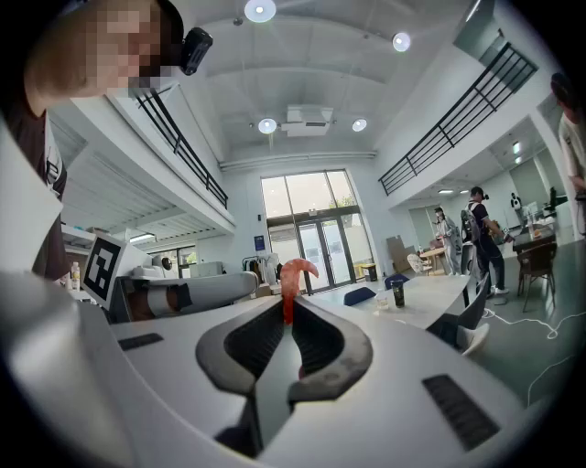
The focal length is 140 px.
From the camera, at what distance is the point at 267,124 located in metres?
3.393

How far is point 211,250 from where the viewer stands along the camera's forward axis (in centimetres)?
407.2

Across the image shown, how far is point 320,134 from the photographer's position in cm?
425.3

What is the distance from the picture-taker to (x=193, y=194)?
206.4 cm

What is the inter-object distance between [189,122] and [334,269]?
5.902 metres

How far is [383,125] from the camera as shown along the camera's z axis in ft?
13.013

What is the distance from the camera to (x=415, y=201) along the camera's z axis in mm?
5164

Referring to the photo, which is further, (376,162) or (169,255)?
(376,162)

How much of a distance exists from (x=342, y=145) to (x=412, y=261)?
5339 mm

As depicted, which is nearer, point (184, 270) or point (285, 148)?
point (184, 270)

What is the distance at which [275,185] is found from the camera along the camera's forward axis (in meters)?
5.005

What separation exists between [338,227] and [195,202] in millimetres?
4391

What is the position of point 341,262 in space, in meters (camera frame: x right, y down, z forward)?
(1.718, 1.111, 4.621)

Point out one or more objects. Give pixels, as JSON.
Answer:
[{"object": "orange shrimp", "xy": [293, 276]}]

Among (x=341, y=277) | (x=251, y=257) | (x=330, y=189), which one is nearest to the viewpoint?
(x=251, y=257)

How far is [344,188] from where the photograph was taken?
17.301ft

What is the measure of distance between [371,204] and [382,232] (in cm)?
116.6

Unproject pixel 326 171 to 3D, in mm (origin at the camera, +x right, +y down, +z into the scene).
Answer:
(1423, -2472, 5359)
